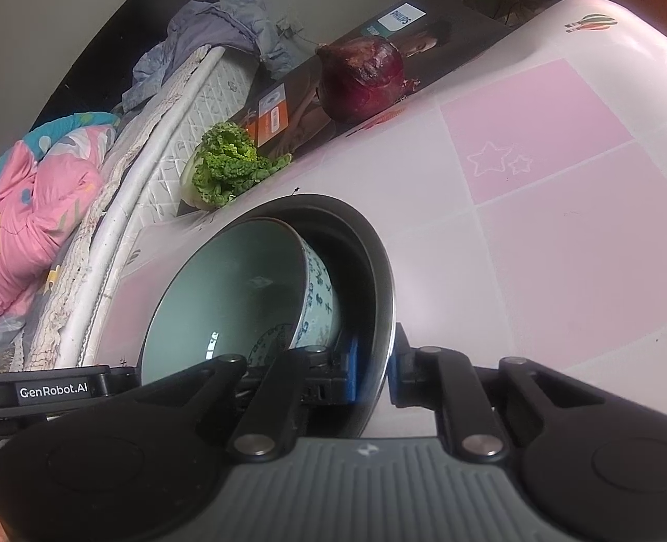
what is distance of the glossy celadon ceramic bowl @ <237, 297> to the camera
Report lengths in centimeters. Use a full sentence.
The glossy celadon ceramic bowl @ <237, 297> sits 20.1 centimeters from the camera.
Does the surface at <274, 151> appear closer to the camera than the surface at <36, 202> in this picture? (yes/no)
yes
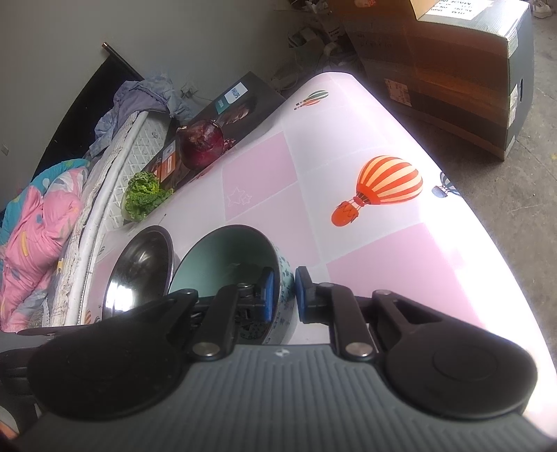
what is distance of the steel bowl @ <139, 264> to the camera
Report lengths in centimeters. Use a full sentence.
The steel bowl @ <139, 264> sits 31.0 centimeters from the camera.
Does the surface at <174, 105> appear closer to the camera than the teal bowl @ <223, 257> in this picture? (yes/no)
no
